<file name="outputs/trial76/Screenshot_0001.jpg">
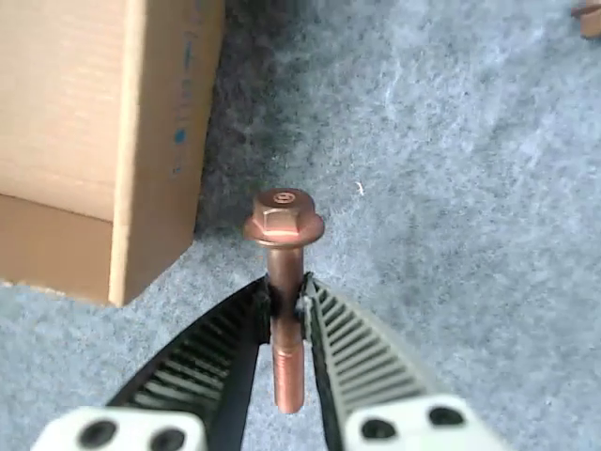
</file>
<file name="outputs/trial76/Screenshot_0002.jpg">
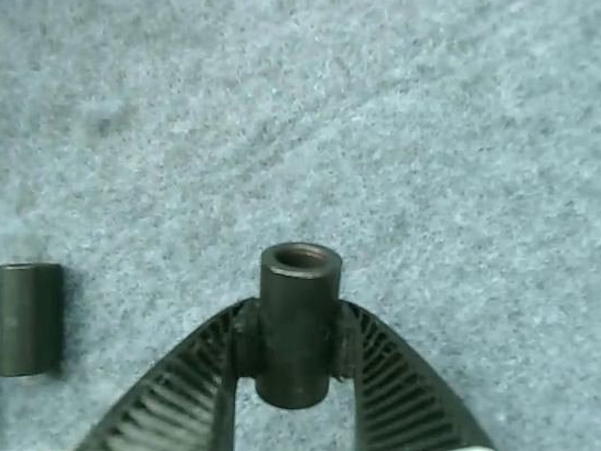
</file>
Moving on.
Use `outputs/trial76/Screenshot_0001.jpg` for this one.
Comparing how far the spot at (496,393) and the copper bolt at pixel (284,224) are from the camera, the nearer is the copper bolt at pixel (284,224).
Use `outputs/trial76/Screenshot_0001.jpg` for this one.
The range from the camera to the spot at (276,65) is one hundred forty-one millimetres.
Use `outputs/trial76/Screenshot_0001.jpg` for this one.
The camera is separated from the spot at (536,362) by one hundred sixty-three millimetres.
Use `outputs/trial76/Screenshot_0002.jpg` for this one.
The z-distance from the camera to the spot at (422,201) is one hundred fifty-three millimetres.
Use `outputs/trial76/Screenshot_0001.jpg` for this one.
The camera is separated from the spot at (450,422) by seventy-four millimetres.
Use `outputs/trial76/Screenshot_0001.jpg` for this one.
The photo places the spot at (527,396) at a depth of one hundred sixty-nine millimetres.
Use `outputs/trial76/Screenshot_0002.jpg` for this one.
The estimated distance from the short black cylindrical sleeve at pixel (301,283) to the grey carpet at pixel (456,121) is eighty-two millimetres.
